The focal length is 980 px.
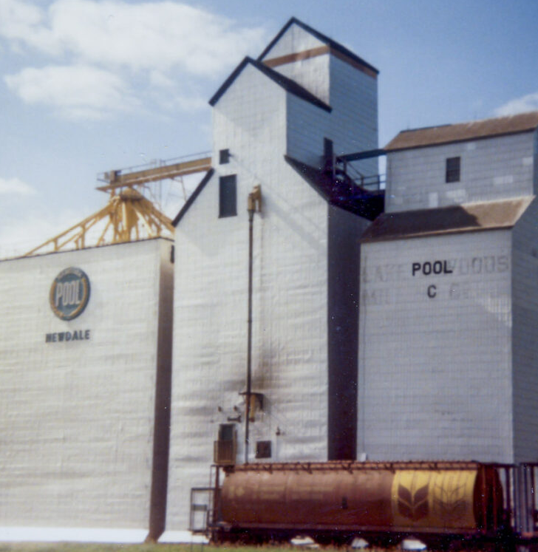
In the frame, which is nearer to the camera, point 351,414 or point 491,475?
point 491,475

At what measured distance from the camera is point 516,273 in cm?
4205

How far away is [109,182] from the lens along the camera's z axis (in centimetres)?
6512

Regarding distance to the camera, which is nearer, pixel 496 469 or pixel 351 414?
pixel 496 469

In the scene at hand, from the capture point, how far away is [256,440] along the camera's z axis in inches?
1840

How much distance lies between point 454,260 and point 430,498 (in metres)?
11.9

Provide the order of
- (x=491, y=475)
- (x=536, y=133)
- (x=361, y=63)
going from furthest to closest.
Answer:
(x=361, y=63), (x=536, y=133), (x=491, y=475)

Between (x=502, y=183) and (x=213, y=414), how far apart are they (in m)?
17.8

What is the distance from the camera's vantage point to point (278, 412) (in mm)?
46296

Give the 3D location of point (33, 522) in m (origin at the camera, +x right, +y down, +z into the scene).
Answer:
(-12.84, 13.43, 53.98)

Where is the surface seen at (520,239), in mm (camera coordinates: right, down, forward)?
(10971, -1612, 42620)

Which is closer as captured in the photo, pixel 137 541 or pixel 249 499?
pixel 249 499

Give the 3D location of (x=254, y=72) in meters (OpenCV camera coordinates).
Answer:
(-0.74, -10.55, 50.68)

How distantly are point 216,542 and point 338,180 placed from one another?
20.0 meters

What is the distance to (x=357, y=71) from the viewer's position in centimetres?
5532

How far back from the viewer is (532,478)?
35591mm

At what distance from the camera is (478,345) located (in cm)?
4140

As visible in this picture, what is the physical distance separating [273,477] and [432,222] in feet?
45.7

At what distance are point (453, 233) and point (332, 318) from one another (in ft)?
22.9

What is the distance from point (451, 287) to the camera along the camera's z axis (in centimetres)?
4251

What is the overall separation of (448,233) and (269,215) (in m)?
9.50

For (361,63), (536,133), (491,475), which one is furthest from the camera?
(361,63)

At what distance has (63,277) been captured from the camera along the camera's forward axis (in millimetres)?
56395
